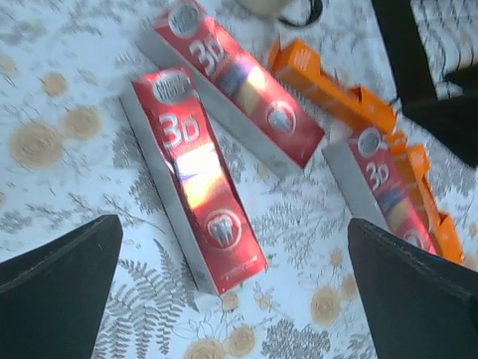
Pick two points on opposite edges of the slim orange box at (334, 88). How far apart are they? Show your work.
Physical size ≈ 17.3 cm
Endpoints: (272, 47), (393, 128)
Apparent size = √((393 − 272)² + (128 − 47)²) = 146 px
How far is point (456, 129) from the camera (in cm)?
32.5
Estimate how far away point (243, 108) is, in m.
0.36
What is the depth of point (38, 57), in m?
0.33
